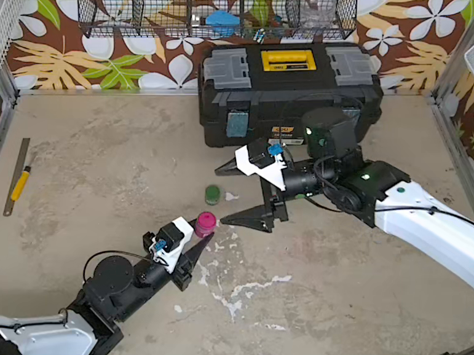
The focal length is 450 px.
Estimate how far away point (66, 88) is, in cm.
127.6
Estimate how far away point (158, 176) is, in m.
1.062
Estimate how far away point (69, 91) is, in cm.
127.9
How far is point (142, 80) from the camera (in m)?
1.251
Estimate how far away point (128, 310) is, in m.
0.687
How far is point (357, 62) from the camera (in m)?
1.059
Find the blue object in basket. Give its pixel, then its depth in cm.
(225, 23), 95.9 cm
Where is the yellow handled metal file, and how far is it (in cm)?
(23, 173), 105.6 cm
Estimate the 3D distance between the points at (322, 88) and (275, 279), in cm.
42.0
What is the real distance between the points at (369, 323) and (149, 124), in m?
0.676
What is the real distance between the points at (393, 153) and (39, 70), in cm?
94.7
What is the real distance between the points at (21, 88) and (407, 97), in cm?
108.3
